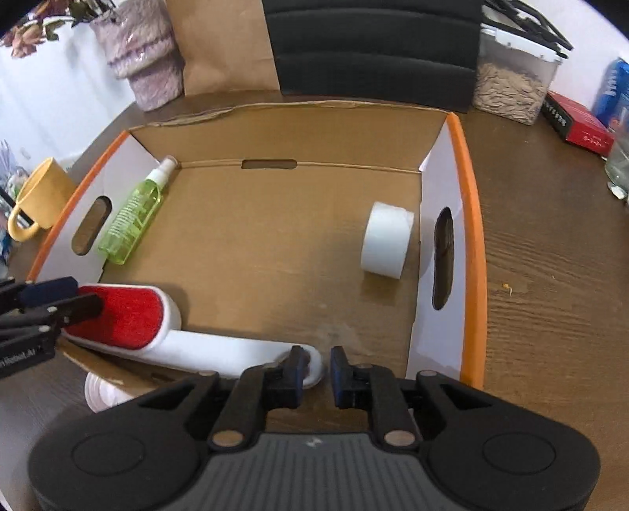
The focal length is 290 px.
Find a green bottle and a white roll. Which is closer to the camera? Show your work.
Green bottle: at (129, 224), depth ≈ 23.1 cm
White roll: at (389, 226), depth ≈ 16.5 cm
Compare the depths: 16.5 < 23.1
Closer: white roll
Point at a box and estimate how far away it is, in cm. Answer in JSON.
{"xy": [254, 238], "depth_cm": 22.9}
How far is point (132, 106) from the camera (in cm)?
47.0
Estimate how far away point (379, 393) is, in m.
0.078
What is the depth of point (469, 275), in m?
0.124
